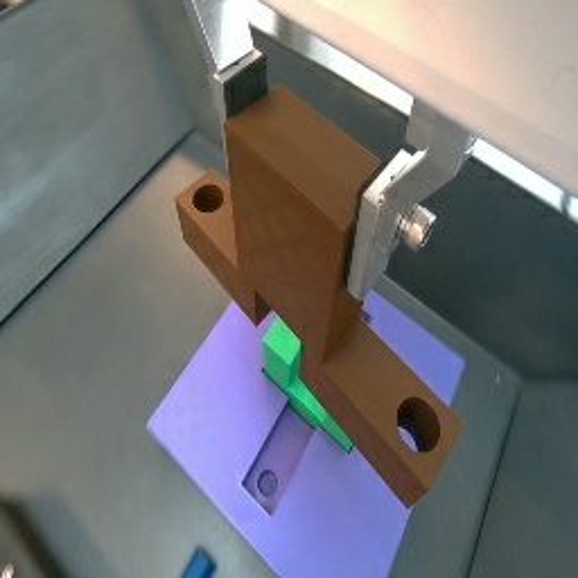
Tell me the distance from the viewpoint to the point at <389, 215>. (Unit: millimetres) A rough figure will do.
Its depth is about 107 mm.

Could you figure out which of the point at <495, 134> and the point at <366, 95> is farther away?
I'd go with the point at <366, 95>.

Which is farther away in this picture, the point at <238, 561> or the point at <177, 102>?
The farther one is the point at <177, 102>.

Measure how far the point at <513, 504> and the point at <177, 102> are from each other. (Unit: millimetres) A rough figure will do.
Close to 582 mm.

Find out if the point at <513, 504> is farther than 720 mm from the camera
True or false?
False

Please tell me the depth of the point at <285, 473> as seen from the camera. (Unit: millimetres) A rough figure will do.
Approximately 337 mm.

